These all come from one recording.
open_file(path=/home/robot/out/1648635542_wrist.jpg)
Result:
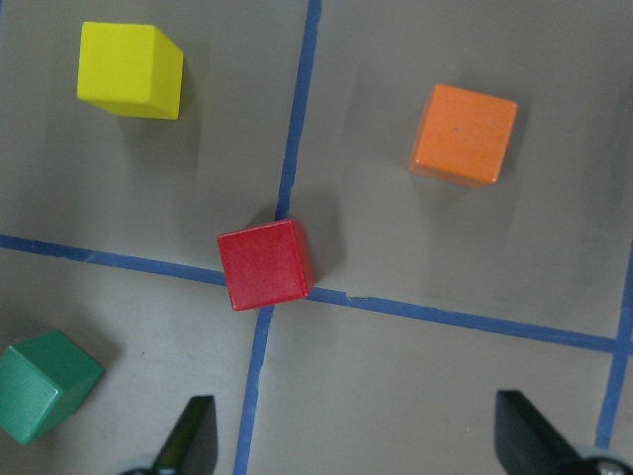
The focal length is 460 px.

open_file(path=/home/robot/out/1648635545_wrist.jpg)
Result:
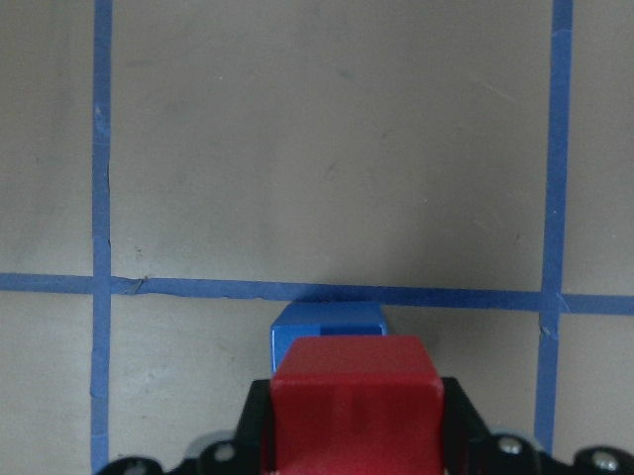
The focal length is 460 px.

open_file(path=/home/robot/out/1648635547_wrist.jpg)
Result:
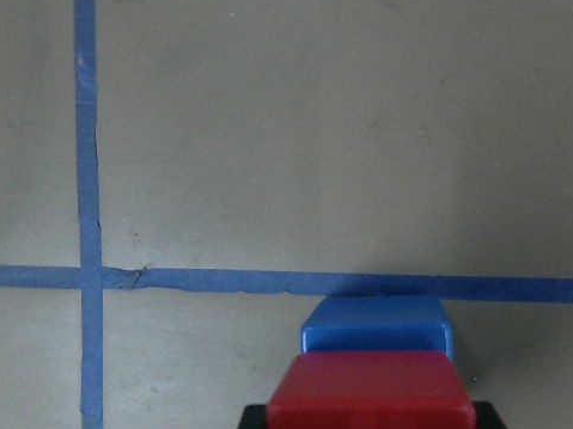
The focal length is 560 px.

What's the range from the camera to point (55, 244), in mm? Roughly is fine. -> 255
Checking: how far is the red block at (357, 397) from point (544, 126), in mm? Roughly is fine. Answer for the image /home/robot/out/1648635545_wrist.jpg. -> 175
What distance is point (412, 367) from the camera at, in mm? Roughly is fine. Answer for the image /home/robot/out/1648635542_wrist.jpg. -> 322
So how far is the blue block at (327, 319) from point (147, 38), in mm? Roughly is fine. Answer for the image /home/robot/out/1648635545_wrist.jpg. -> 177
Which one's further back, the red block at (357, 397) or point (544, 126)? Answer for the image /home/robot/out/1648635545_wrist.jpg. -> point (544, 126)
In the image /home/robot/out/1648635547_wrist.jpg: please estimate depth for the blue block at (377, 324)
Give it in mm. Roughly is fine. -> 181
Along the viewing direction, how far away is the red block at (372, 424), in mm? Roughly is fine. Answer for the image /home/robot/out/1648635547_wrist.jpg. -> 137
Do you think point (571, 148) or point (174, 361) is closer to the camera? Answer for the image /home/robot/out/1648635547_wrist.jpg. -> point (571, 148)
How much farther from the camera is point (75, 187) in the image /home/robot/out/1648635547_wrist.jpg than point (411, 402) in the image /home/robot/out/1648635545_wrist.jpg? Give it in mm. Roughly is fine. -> 121
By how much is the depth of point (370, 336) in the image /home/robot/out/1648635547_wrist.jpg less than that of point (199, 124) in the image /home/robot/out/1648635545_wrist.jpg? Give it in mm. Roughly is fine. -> 66
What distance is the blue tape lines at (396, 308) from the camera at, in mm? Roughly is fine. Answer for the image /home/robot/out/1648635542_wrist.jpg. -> 321
